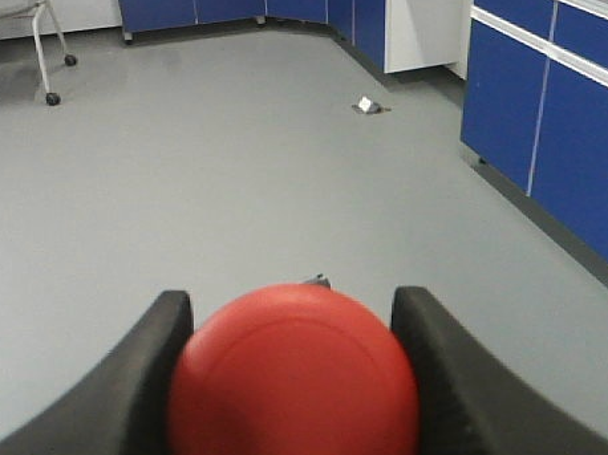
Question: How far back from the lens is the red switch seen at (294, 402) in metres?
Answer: 0.10m.

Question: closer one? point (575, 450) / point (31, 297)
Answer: Point (575, 450).

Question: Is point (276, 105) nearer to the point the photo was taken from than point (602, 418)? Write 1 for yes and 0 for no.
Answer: 0

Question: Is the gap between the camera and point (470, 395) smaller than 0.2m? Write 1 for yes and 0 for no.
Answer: 1

